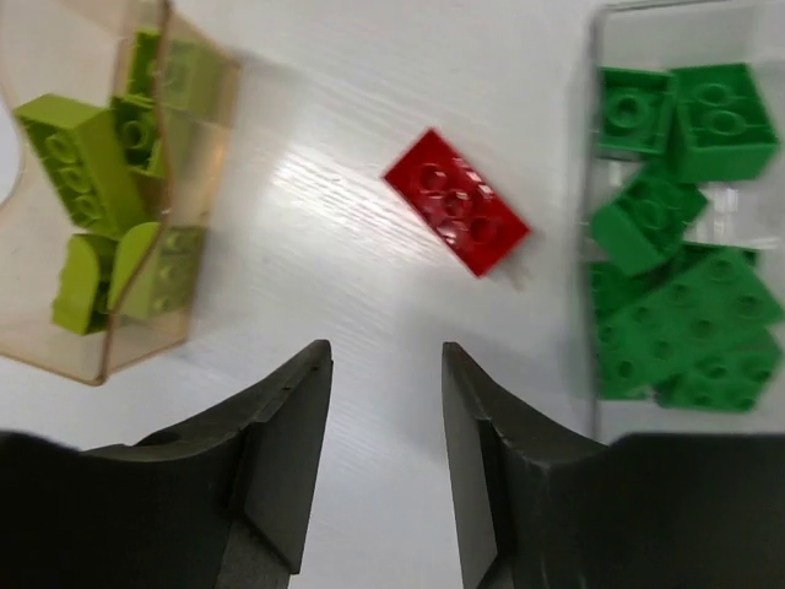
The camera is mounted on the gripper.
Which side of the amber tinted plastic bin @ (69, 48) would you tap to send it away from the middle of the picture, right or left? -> right
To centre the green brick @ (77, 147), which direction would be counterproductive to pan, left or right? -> right
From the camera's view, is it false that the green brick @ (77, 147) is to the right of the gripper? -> yes
